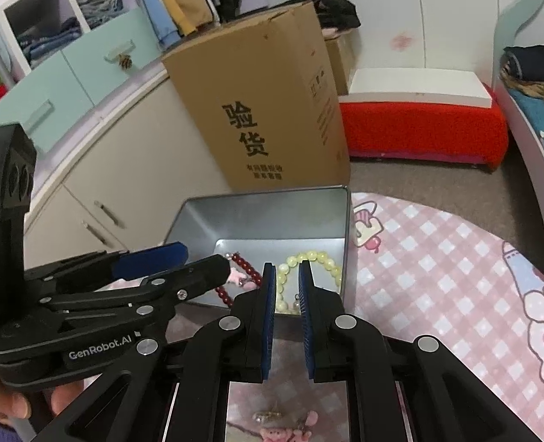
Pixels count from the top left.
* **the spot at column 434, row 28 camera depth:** 813 millimetres
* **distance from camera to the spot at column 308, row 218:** 214 millimetres
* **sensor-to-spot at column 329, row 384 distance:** 160 millimetres
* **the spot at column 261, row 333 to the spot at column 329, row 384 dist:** 126 millimetres
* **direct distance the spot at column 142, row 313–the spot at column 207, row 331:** 34 millimetres
